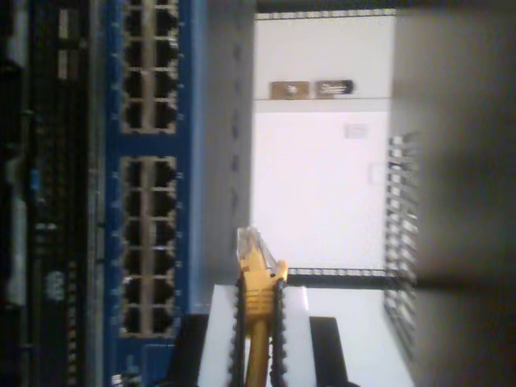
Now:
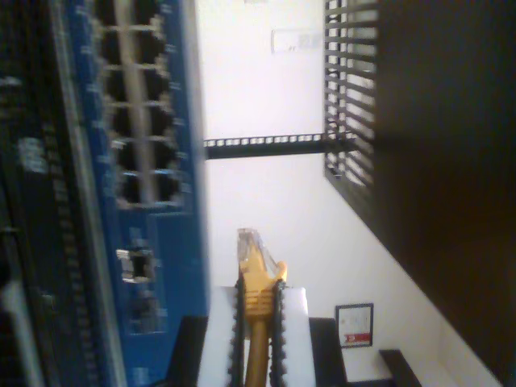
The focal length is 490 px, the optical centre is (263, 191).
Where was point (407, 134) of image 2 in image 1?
[436, 282]
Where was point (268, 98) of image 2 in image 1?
[358, 227]
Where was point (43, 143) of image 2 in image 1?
[65, 277]
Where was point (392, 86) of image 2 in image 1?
[425, 233]
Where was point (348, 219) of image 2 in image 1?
hidden
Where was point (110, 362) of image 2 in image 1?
out of view
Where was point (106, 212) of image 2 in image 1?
[111, 338]
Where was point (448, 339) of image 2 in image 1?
out of view
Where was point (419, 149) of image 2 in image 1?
[445, 299]
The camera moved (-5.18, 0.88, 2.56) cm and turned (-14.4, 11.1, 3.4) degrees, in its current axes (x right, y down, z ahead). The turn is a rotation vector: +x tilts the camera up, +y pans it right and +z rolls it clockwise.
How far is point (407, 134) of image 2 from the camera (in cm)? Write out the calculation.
Same point in image 1: (436, 282)
Lens distortion: small
Corrected for the turn = (436, 282) rotated by (14.4, -11.1, -3.4) degrees = (334, 149)
Parallax in x = 334 − 407 = -73 px
Pixels from centre = 334 − 263 = 71 px
Depth = (focal length × move right − pixels from centre × move ahead) ÷ parallax = (490 × (-5.18) − 71 × 2.56) ÷ (-73) = (-2538.2 − 181.76) ÷ (-73) = -2719.96 ÷ (-73) = 37.3 cm
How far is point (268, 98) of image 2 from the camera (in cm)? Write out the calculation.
Same point in image 1: (358, 227)
Lens distortion: small
Corrected for the turn = (358, 227) rotated by (14.4, -11.1, -3.4) degrees = (260, 100)
Parallax in x = 260 − 268 = -8 px, too small to triangulate
Depth ≈ 327.7 cm
